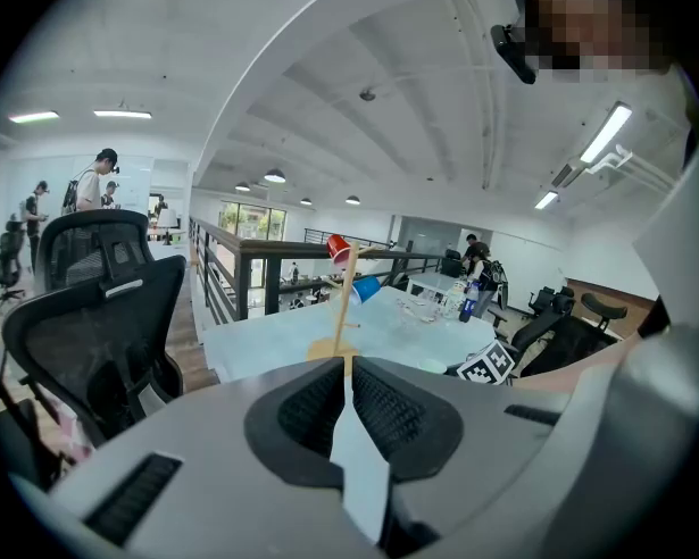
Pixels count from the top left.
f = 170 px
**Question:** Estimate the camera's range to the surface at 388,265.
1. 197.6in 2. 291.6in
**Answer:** 1.

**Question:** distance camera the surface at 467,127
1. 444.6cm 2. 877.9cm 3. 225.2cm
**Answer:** 3.

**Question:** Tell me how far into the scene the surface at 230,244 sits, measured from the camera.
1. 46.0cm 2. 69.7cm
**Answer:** 2.

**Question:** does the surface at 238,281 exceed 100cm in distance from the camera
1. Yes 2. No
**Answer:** 2.

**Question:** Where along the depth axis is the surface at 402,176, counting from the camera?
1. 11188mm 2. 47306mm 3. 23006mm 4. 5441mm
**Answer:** 4.

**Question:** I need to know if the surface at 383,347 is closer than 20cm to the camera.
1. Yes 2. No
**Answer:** 2.

